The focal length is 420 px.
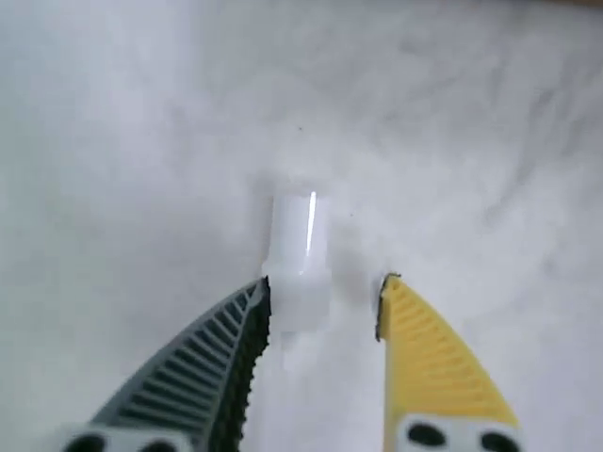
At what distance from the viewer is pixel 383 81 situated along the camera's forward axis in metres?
0.15

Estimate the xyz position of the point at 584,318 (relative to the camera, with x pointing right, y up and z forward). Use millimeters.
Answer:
(100, -32, 151)

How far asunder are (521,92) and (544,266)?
0.198ft

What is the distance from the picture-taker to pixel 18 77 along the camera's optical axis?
161 mm

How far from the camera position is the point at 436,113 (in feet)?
0.48

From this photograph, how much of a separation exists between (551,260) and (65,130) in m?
0.18

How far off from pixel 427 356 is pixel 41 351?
16.8cm

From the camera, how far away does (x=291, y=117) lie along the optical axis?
151 millimetres

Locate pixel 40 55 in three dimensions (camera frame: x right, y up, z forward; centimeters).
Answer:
(-9.6, 6.4, 15.7)

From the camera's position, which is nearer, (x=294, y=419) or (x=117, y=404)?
(x=117, y=404)

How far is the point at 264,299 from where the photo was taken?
12.6cm

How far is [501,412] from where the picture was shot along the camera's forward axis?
0.267 ft

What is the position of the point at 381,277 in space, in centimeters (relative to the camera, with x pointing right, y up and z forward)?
(2.9, -1.8, 15.5)

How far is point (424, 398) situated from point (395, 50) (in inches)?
4.36

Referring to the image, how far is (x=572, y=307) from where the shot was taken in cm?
15.1

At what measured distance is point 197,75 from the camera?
151 millimetres

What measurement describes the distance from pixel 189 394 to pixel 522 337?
123mm

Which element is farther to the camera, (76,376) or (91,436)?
(76,376)

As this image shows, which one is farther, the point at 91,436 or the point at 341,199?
the point at 341,199

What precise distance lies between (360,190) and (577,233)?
7.5 cm

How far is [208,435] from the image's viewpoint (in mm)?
79
